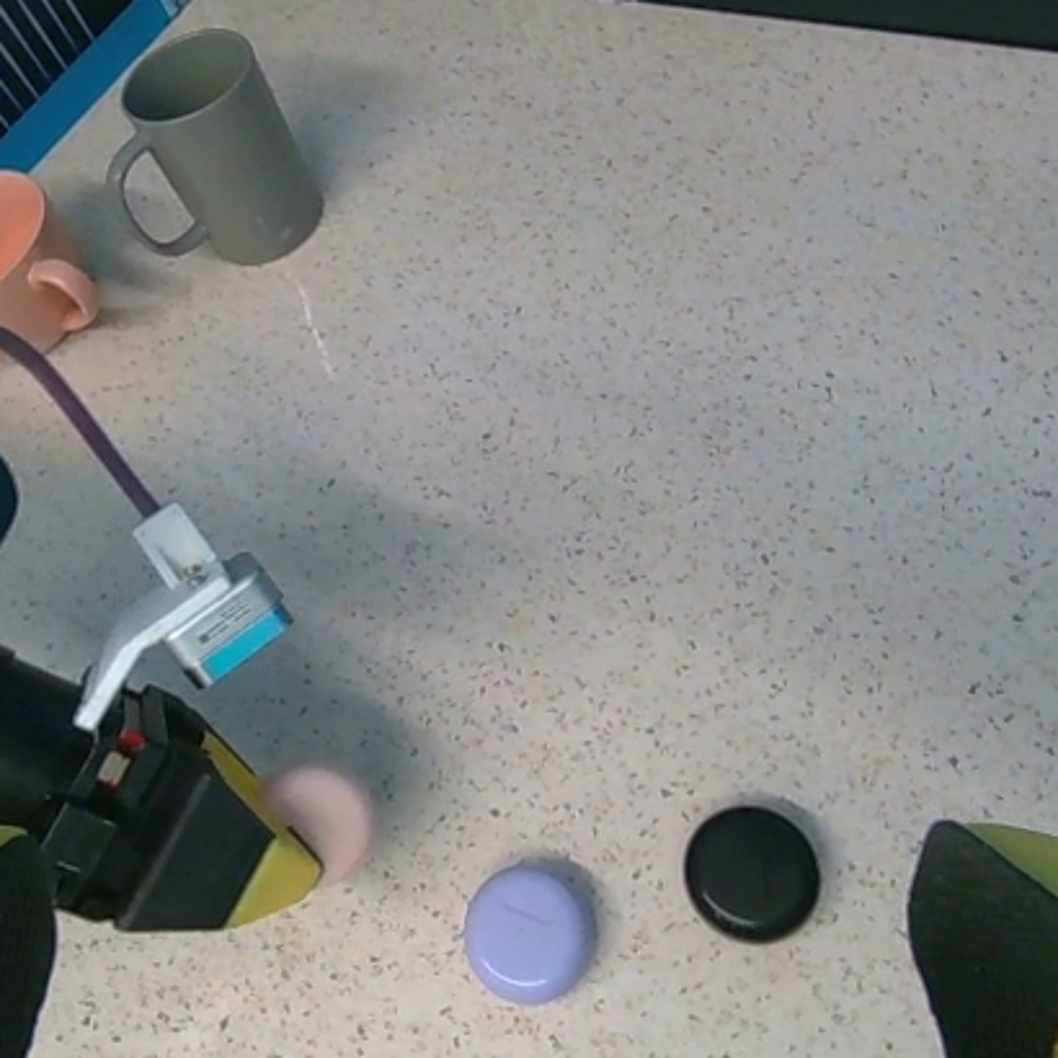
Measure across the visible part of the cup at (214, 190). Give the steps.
True span: about 12.9 cm
Opposite edges: (152, 56), (249, 264)
Span in the image = sqrt((249 - 152)^2 + (264 - 56)^2) = 230 px
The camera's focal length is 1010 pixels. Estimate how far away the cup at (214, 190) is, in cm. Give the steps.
Depth = focal length * true span / span in the image = 1010 * 12.9 / 230 = 56.6 cm
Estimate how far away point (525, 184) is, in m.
0.613
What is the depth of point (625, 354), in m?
0.527
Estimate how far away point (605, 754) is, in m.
0.423
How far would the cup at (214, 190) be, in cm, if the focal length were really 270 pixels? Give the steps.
Depth = focal length * true span / span in the image = 270 * 12.9 / 230 = 15.1 cm
